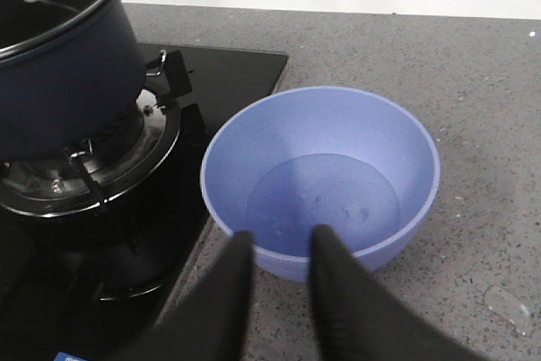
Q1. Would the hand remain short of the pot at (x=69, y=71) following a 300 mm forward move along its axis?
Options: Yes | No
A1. No

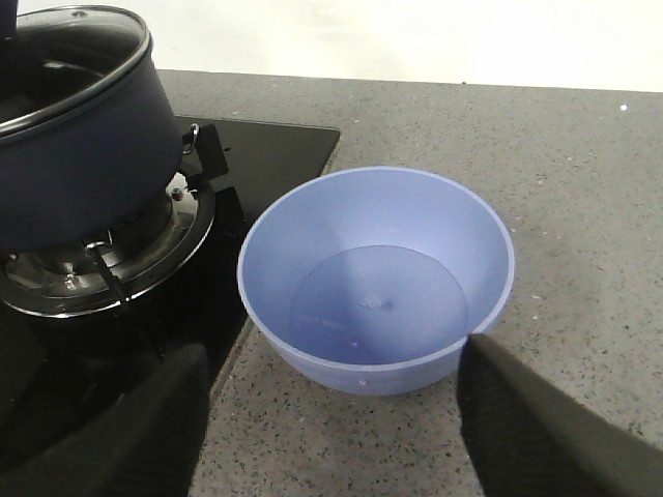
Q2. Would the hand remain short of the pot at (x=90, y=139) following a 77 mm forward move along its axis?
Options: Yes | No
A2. Yes

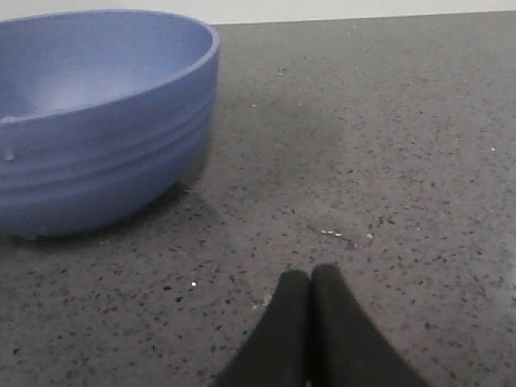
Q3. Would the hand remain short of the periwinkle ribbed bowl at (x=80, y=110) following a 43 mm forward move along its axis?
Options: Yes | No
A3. Yes

